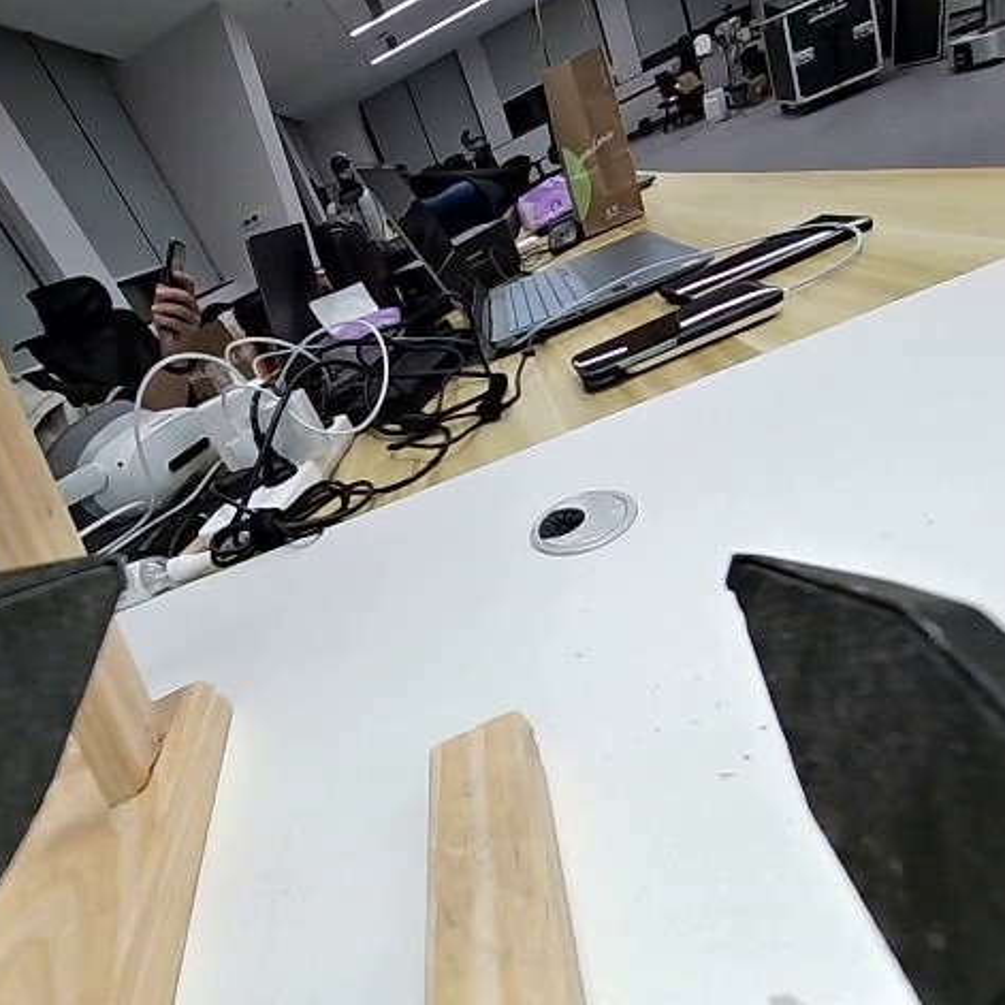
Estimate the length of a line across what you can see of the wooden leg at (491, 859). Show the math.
True size ≈ 3.8 cm
Edge pixels: (429, 859), (560, 859)
Apparent size = 560 − 429 = 131 px
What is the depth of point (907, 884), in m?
0.061
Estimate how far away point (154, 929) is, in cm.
21.8
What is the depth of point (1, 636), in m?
0.069
